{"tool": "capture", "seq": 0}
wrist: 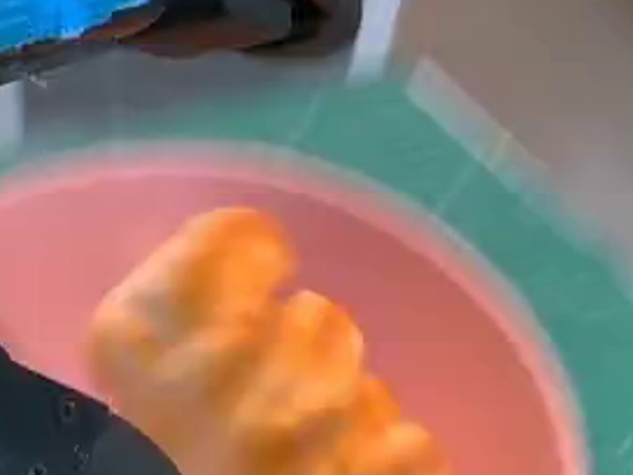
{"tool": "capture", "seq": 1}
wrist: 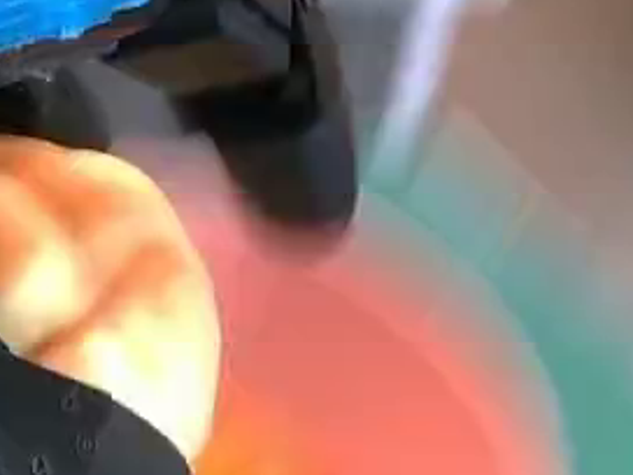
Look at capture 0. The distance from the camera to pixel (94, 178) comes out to 29 cm.
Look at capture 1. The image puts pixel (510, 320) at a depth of 41 cm.
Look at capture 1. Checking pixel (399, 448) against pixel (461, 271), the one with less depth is pixel (399, 448).
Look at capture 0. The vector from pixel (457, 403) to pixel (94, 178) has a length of 13 cm.
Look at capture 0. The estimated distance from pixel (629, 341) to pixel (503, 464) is 19 cm.
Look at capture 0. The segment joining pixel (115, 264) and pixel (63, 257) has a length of 2 cm.
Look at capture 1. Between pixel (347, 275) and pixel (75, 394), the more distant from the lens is pixel (347, 275).
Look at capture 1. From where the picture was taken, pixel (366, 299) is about 26 cm away.
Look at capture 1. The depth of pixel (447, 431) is 24 cm.
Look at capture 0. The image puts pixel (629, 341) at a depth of 43 cm.
